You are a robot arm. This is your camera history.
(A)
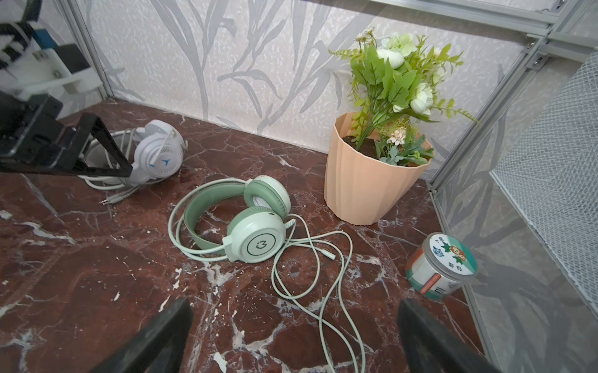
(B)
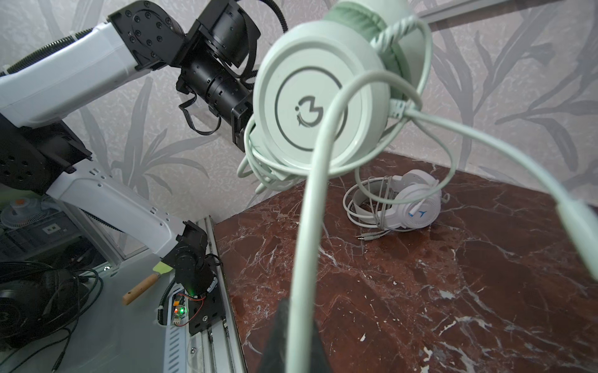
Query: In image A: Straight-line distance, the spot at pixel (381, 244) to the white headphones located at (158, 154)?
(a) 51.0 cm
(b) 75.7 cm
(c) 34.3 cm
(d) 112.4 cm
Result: (a) 51.0 cm
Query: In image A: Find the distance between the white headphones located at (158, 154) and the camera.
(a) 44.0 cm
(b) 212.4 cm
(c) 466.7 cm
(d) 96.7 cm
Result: (a) 44.0 cm
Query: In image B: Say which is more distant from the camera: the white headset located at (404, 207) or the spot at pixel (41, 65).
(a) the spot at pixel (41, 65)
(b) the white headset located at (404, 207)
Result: (b) the white headset located at (404, 207)
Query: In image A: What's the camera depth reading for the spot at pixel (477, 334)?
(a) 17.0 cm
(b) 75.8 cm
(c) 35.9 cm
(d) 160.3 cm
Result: (c) 35.9 cm
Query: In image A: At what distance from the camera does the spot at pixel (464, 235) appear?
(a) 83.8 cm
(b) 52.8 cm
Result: (b) 52.8 cm
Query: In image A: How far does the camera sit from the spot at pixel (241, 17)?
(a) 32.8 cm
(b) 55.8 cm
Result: (b) 55.8 cm
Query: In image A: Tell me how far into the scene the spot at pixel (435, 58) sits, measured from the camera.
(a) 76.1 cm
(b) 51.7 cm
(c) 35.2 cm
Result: (c) 35.2 cm
